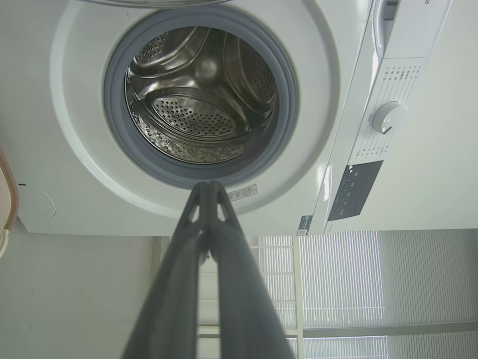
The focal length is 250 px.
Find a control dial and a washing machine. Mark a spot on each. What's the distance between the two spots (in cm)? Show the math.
Control dial: pixel (390, 117), depth ≈ 42.0 cm
Washing machine: pixel (259, 103), depth ≈ 43.4 cm
Offset across the image ≈ 23.0 cm
Depth offset = 43.4 - 42.0 = 1.4 cm
Straight-line distance = √(offset across the image² + depth offset²) = √(23.0² + 1.4²) = 23.0 cm
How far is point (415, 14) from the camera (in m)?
0.345
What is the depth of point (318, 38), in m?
0.362
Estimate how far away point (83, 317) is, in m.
0.894
